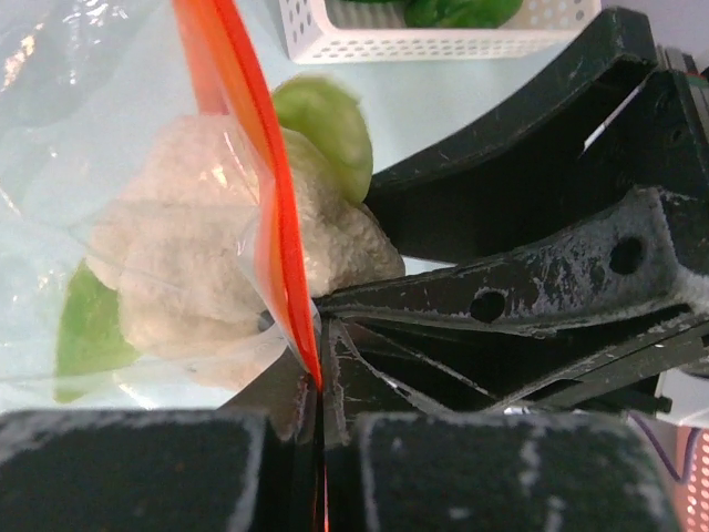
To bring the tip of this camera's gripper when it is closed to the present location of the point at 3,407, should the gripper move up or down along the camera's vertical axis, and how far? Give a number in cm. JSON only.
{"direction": "down", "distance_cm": 7.1}

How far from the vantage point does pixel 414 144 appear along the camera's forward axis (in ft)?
1.480

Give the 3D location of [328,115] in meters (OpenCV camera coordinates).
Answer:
(-0.008, -0.045, 0.143)

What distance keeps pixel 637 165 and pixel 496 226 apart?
2.18 inches

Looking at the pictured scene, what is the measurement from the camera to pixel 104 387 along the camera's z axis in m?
0.316

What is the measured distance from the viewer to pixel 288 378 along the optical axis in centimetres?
9.4

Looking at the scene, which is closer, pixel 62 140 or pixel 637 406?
pixel 62 140

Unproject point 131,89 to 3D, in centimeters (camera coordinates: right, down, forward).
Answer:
(-15.5, -12.2, 32.0)

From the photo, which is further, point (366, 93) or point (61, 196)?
point (366, 93)

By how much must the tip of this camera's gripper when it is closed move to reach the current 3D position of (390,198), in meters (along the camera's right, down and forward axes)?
(0.022, -0.041, 0.009)

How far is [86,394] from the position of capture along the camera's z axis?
312 mm

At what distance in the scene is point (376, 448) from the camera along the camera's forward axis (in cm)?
3.4

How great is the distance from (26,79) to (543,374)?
1.139 feet

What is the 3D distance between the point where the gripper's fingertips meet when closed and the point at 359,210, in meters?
0.040

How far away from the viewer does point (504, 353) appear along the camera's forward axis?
142mm

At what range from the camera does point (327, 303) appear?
14.5 cm

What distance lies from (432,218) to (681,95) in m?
0.076

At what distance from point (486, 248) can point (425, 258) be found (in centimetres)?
2.3

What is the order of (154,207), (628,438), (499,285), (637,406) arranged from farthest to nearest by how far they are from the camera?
(637,406), (154,207), (499,285), (628,438)

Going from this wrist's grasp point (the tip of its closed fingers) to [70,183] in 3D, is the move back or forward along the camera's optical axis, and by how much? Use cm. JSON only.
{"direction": "forward", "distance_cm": 15.1}

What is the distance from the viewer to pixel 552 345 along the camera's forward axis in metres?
0.122

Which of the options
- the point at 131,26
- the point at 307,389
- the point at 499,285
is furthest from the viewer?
the point at 131,26

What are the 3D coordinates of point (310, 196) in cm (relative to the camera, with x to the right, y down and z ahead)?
(-1.3, -2.1, 14.2)

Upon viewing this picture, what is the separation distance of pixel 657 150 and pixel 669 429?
0.701 metres

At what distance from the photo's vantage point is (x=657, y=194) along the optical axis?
93mm

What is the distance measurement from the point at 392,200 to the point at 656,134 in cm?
7.4

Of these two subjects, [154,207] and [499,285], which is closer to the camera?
[499,285]
